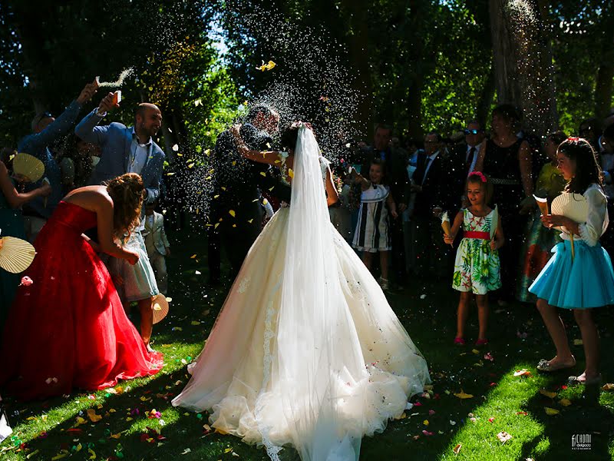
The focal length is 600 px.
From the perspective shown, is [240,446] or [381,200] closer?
[240,446]

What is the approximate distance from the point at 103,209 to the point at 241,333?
1508 millimetres

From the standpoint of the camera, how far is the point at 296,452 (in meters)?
3.52

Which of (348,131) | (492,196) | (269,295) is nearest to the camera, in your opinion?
(269,295)

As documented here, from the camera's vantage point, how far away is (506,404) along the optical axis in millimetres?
4310

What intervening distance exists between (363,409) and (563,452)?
3.95 ft

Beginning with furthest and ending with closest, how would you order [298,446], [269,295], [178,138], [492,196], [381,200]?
[178,138] > [381,200] > [492,196] > [269,295] > [298,446]

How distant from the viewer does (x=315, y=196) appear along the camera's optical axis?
4080 mm

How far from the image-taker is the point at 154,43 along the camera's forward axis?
11.8m

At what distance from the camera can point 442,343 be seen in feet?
18.7

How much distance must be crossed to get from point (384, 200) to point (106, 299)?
4.30 meters

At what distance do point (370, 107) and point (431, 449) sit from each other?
8.89 m

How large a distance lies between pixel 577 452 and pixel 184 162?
752cm

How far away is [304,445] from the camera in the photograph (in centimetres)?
347

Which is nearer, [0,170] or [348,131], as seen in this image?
[0,170]

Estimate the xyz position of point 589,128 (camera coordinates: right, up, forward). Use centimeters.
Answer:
(332, 120, 712)

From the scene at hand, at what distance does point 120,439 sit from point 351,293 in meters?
1.91

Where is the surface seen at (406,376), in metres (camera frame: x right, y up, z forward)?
(0.75, -1.10, 4.55)

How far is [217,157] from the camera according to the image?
7063mm

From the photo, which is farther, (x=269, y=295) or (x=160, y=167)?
(x=160, y=167)

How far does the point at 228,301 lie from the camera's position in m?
4.54

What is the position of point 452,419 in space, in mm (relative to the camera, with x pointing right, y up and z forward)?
(980, -1276, 4059)

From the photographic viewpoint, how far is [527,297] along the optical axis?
6.78 meters
